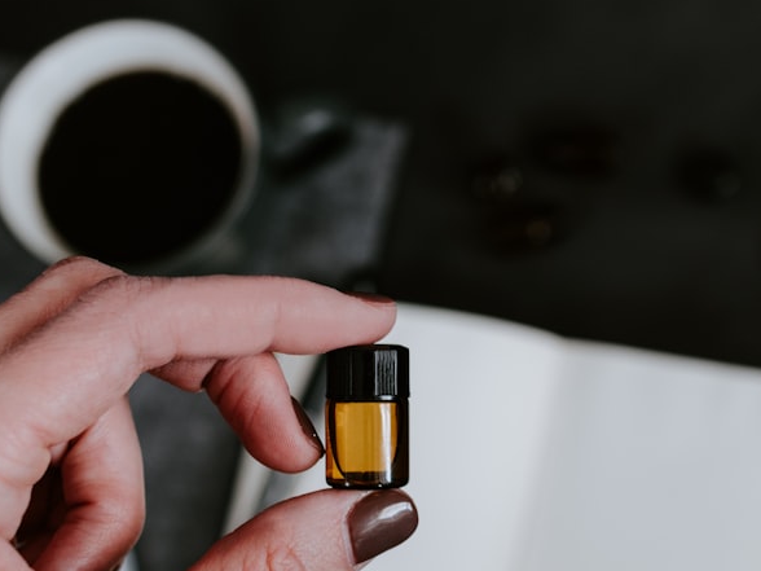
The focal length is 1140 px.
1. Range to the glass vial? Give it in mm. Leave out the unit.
250
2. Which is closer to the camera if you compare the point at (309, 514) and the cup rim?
point at (309, 514)
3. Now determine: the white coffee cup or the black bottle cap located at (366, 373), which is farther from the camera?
white coffee cup
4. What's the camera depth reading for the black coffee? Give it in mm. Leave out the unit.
320
